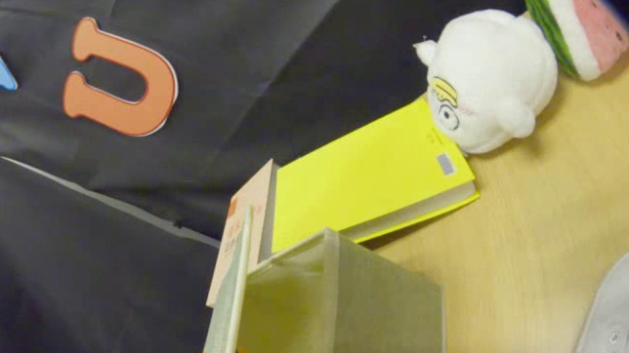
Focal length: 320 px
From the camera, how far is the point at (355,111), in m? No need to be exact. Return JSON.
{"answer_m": 0.63}

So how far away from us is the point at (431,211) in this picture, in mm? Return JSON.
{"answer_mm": 335}

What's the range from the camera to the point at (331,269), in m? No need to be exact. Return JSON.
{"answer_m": 0.21}

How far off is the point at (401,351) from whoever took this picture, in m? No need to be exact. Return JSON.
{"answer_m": 0.20}

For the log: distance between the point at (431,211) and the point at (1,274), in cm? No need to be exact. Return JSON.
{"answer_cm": 101}

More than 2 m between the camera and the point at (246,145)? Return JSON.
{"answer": false}

